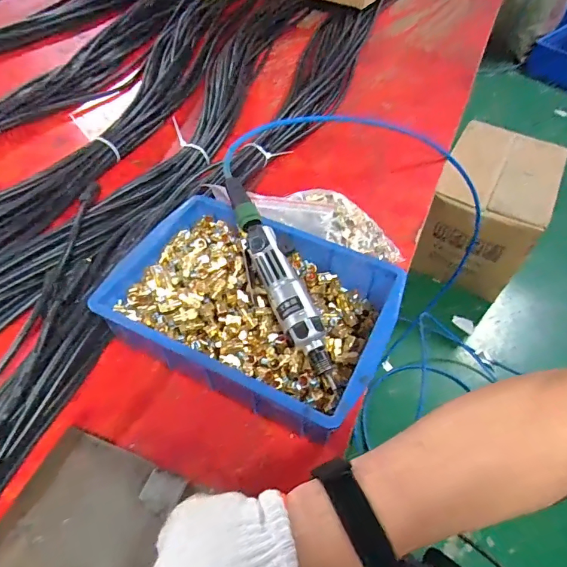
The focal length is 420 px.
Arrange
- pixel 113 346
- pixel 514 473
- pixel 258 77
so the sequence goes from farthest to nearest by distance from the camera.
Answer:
pixel 258 77 > pixel 113 346 > pixel 514 473

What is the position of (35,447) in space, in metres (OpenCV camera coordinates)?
(-0.252, 0.167, 0.431)

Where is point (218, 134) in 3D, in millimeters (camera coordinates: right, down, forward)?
(-111, -256, 727)

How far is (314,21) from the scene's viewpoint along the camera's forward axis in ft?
3.598

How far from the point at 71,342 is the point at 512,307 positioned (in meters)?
1.854

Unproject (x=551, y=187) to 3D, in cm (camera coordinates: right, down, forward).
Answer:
(88.2, -31.6, 139.8)

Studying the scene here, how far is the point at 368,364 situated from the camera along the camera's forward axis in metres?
0.407

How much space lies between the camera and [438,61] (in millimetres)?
1035

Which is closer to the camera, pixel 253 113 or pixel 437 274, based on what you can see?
pixel 253 113

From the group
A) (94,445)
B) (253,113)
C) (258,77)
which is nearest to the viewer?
(94,445)

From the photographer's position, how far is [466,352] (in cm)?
139.9

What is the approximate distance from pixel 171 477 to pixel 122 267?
0.777 feet

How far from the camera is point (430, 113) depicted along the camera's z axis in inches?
34.13

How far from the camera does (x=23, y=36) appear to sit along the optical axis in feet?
3.321

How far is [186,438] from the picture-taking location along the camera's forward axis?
0.441 meters

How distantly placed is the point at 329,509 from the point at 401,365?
1.185 meters

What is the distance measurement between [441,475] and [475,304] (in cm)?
139.2

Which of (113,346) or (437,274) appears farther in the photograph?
(437,274)

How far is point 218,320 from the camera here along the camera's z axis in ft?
1.520

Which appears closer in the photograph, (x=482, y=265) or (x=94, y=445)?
(x=94, y=445)

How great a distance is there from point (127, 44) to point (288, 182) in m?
0.572

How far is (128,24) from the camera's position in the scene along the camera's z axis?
3.352 feet

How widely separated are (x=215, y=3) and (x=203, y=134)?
64.1 centimetres
